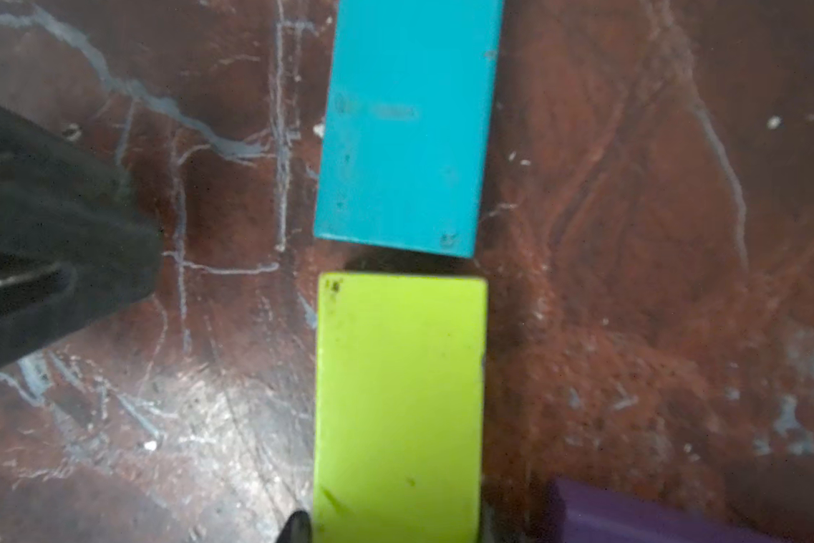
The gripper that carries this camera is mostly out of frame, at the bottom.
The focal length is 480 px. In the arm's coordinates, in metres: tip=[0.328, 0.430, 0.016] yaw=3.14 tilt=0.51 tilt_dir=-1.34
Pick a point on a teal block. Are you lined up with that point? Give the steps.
Teal block: pixel (413, 66)
Where the gripper would land: (391, 529)
Offset right in the picture: about 0.005 m
Offset up in the picture: about 0.081 m
Picture right, in the arm's axes = (cos(yaw), sin(yaw)) = (cos(3.14), sin(3.14)) = (-1.000, 0.002)
Picture up, in the arm's axes = (-sin(yaw), cos(yaw)) = (-0.002, -1.000)
Move = offset right * picture right + offset up * picture up = 0.005 * (-1.000, 0.002) + 0.081 * (-0.002, -1.000) = (-0.005, -0.081) m
New position = tip + move = (0.328, 0.430) + (-0.005, -0.081) = (0.323, 0.349) m
Length of the move = sqrt((-0.005)^2 + (-0.081)^2) = 0.081 m
Lined up (within 0.02 m)? 0.081 >= 0.02, so no
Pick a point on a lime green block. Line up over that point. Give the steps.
Lime green block: pixel (398, 439)
Where the gripper would land: (391, 529)
Offset right in the picture: about 0.003 m
Offset up in the picture: about 0.020 m
Picture right, in the arm's axes = (cos(yaw), sin(yaw)) = (cos(3.14), sin(3.14)) = (-1.000, 0.002)
Picture up, in the arm's axes = (-sin(yaw), cos(yaw)) = (-0.002, -1.000)
Move = offset right * picture right + offset up * picture up = 0.003 * (-1.000, 0.002) + 0.020 * (-0.002, -1.000) = (-0.003, -0.020) m
New position = tip + move = (0.328, 0.430) + (-0.003, -0.020) = (0.325, 0.410) m
Length of the move = sqrt((-0.003)^2 + (-0.020)^2) = 0.02022 m
Lined up already (within 0.02 m)? 0.02022 >= 0.02, so no
